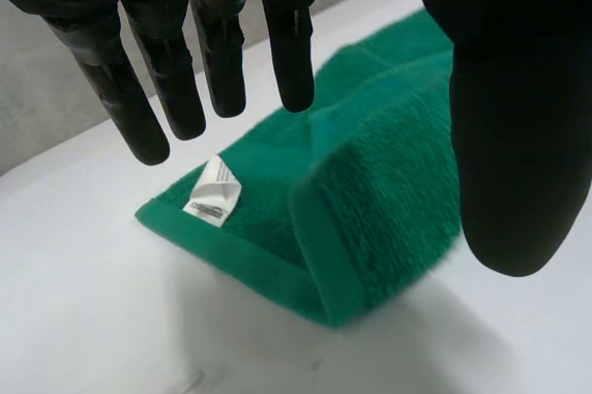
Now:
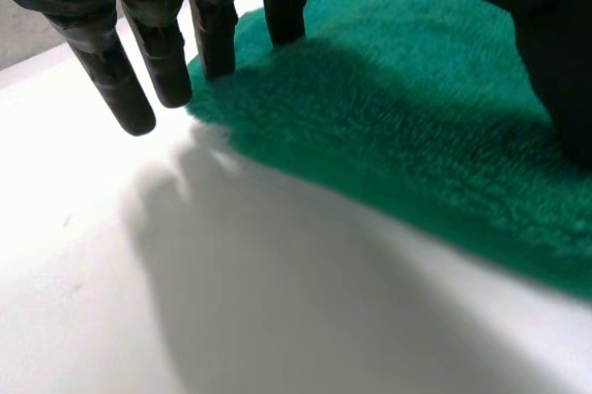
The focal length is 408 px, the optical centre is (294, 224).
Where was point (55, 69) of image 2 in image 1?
[251, 70]
